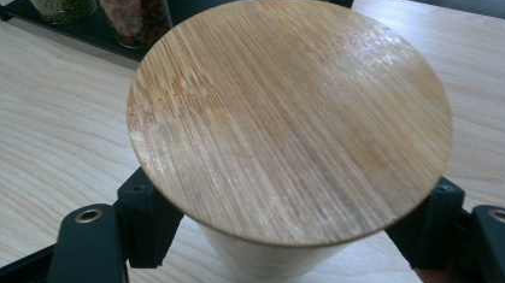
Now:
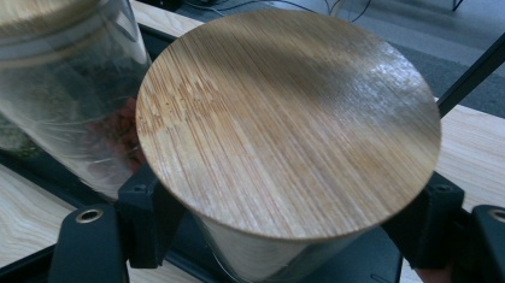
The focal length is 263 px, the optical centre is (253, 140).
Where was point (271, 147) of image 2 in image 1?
moved
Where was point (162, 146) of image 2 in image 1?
moved
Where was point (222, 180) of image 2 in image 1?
moved
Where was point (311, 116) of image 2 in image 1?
moved
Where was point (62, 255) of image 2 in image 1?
on the gripper
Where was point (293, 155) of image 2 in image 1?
moved
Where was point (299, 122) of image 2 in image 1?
moved
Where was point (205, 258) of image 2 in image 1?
hidden
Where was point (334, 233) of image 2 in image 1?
on the gripper
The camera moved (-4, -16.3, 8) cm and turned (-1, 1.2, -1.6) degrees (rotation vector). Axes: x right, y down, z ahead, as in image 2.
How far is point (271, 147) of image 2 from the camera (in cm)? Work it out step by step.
In image 1: it moved, so can't triangulate
Depth ≈ 5.9 cm
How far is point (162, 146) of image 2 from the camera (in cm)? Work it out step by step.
In image 1: it moved, so can't triangulate
Depth ≈ 5.9 cm
